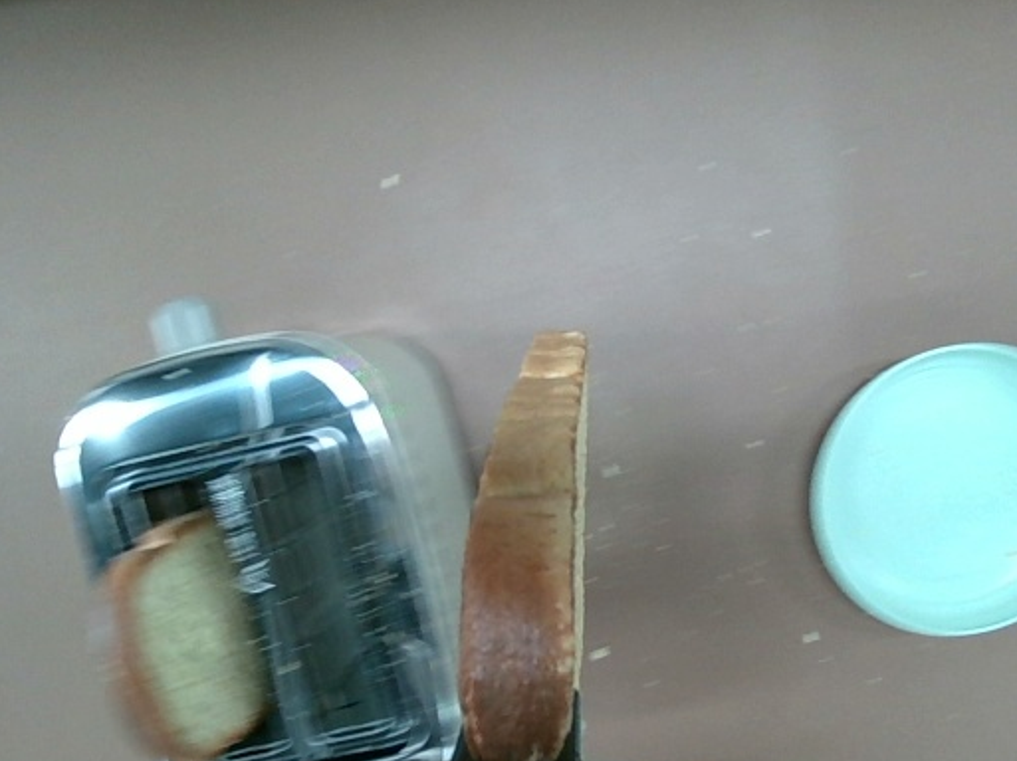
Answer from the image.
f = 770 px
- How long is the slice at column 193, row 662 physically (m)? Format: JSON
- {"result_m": 0.105}
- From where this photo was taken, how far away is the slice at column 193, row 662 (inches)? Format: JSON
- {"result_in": 13.3}
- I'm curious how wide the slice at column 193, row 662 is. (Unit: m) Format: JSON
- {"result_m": 0.063}
